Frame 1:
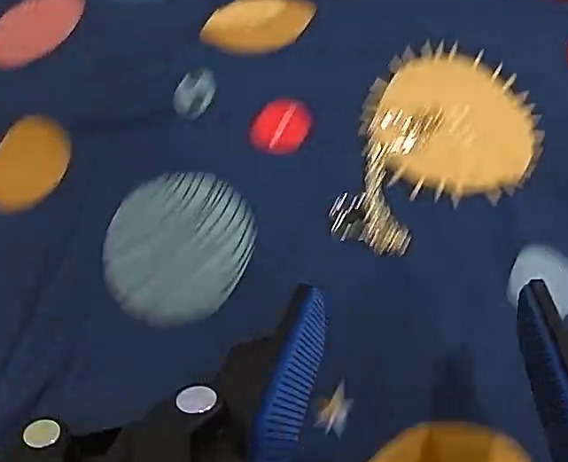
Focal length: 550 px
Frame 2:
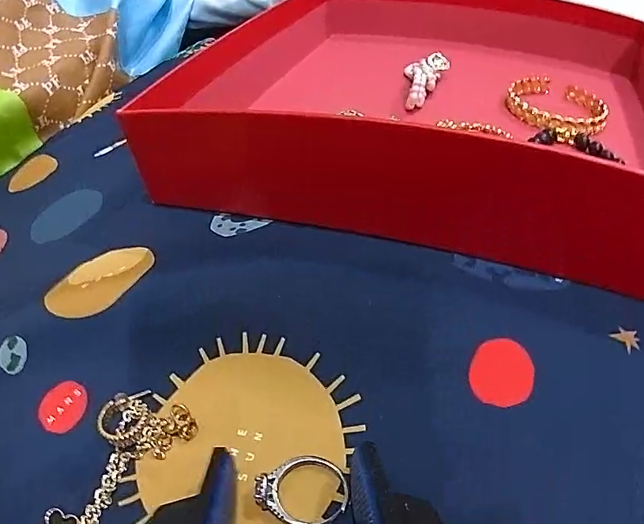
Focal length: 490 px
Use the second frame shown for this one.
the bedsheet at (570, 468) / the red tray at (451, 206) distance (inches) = 3.5
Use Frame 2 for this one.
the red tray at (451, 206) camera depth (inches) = 6.2
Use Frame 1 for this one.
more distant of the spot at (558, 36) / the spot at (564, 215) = spot at (558, 36)
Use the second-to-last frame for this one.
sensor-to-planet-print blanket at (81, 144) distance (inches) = 7.4
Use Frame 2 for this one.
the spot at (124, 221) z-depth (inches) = 8.3
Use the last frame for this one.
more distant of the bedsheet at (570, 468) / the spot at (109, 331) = spot at (109, 331)
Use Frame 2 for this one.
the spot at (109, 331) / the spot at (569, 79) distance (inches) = 12.1
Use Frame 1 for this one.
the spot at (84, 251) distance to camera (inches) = 6.6
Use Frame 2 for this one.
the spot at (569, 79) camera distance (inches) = 11.1
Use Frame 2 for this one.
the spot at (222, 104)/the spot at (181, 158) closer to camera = spot at (181, 158)
